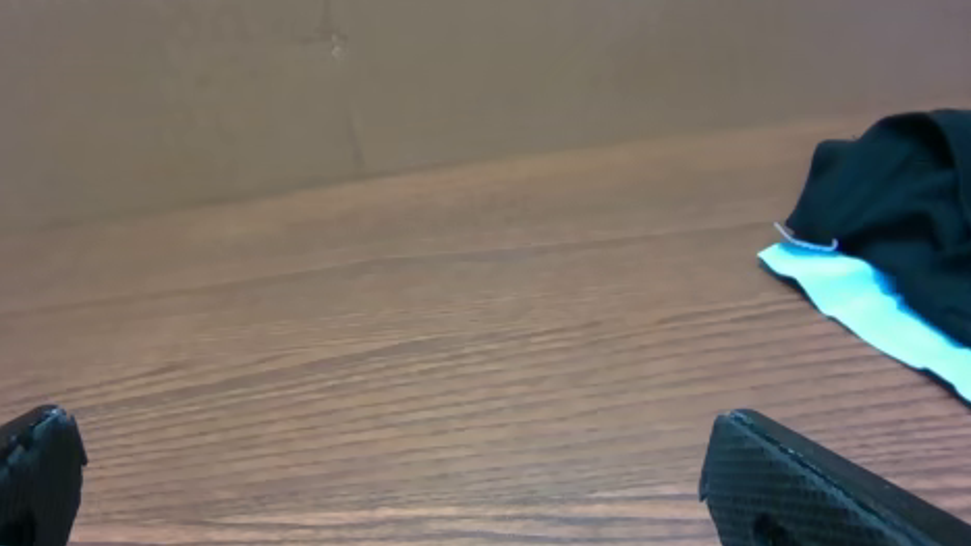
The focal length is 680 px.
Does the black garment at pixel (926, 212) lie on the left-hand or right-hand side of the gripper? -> right
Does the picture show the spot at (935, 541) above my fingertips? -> no
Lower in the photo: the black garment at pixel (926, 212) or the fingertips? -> the fingertips
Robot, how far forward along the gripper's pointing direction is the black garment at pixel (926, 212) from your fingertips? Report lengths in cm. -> ~24.7 cm
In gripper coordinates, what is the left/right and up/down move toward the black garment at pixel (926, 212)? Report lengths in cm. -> right 28.0 cm, down 8.2 cm
